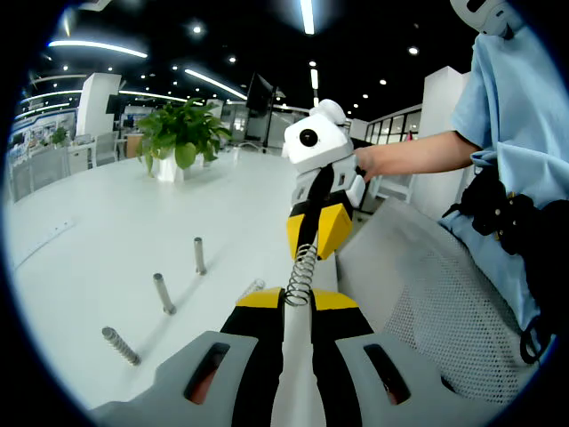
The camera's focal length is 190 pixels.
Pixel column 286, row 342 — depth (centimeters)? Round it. Its depth is about 17 cm.
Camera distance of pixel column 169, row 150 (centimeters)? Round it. Roughly 50 cm from the viewpoint.
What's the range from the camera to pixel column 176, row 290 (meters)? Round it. The camera is 0.20 m from pixel column 176, row 290.
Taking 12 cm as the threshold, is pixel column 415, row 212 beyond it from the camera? Yes.
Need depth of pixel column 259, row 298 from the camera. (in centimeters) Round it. Roughly 9 cm.
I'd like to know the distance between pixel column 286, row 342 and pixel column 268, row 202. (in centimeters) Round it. Close to 43 cm.
